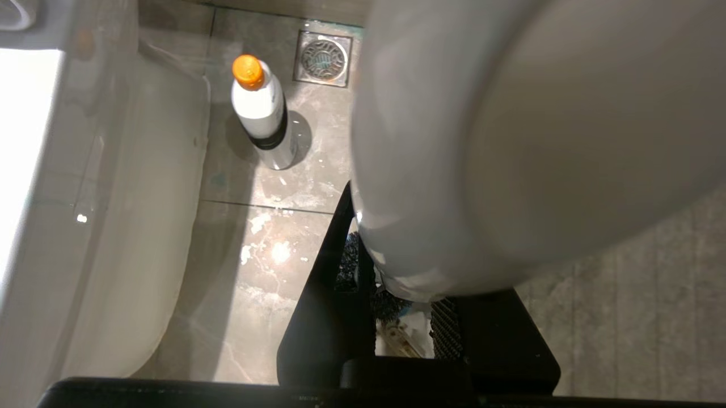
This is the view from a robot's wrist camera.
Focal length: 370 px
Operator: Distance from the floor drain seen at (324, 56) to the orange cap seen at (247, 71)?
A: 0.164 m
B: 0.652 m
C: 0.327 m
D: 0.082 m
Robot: C
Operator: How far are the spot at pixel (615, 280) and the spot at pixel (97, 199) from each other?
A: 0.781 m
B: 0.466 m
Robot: A
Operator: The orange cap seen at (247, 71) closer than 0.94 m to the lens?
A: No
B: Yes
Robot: B
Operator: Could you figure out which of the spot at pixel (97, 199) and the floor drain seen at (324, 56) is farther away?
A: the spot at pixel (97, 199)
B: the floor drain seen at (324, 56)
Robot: B
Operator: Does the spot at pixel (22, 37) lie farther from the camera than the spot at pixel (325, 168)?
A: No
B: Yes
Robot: A
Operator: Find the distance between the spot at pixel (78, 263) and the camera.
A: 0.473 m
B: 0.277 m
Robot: B
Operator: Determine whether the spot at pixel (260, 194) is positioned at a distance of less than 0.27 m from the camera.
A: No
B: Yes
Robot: A
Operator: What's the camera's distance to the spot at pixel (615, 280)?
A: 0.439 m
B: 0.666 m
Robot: B
